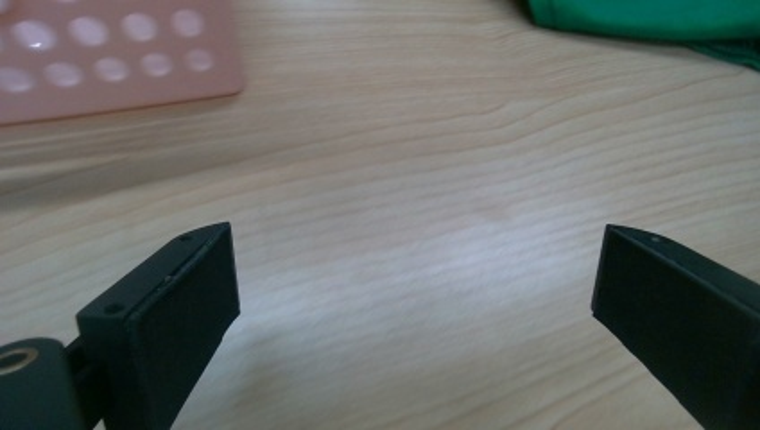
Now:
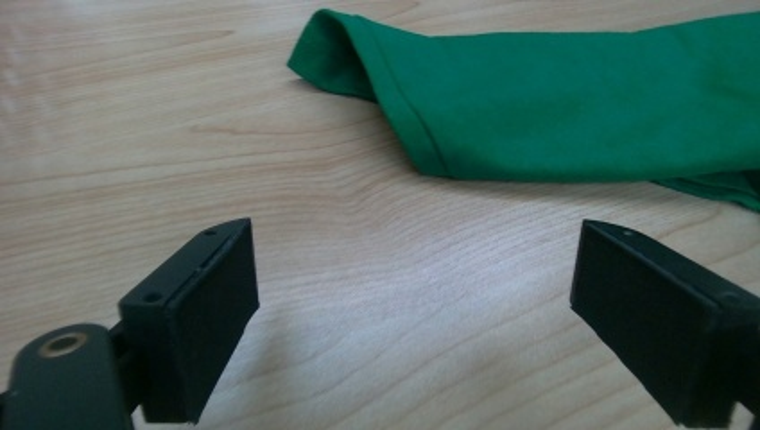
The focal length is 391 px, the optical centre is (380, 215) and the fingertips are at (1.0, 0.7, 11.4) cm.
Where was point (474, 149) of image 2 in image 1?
[574, 2]
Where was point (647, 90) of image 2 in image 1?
out of view
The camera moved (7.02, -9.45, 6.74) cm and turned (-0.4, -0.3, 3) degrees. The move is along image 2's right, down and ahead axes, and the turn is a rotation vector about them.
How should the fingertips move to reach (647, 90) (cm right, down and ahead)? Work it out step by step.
Match in image 1: out of view, so can't triangulate
Estimated depth ≈ 17.1 cm
Right of the camera ≈ 11.9 cm
Down from the camera ≈ -5.5 cm
From the fingertips = (right, down, depth) - fingertips = (11.9, -5.5, 17.1) - (1.0, 0.7, 11.4) = (10.9, -6.2, 5.7) cm
Between the fingers? no
